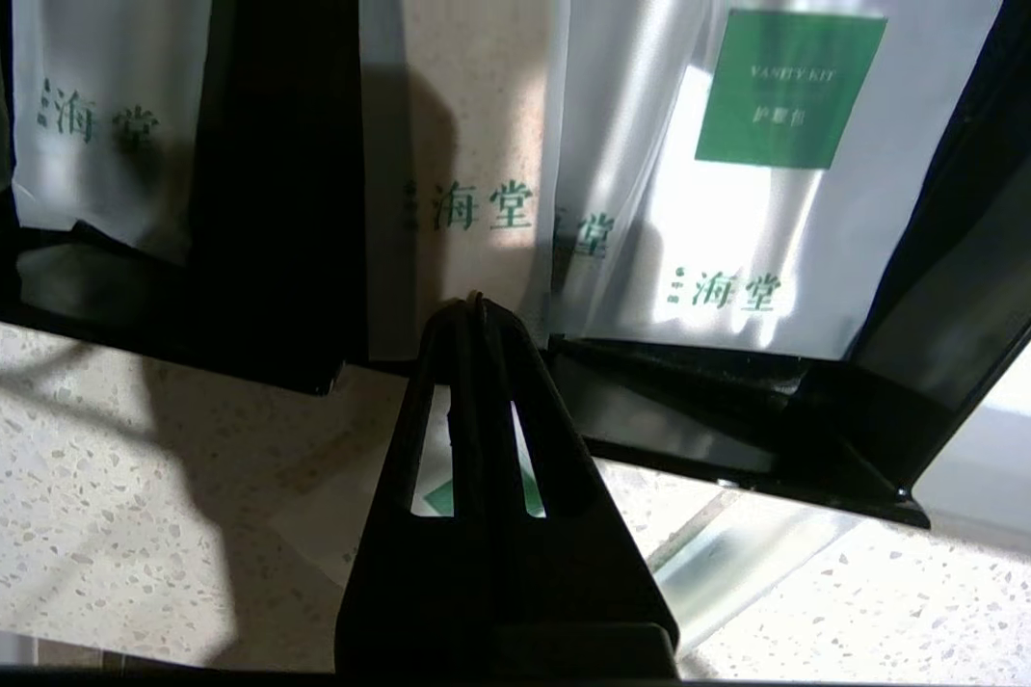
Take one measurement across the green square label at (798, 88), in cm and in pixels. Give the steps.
True size ≈ 3.0 cm
Edges: (713, 80), (857, 95)
Apparent size = √((857 - 713)² + (95 - 80)²) = 145 px
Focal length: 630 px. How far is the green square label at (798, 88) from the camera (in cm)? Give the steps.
Depth = focal length × true size / apparent size = 630 × 3.0 / 145 = 13.0 cm
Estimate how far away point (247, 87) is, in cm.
12.9
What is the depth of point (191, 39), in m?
0.12
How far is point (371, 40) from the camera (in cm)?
11.5
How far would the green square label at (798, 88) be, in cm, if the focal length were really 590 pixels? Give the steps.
Depth = focal length × true size / apparent size = 590 × 3.0 / 145 = 12.2 cm
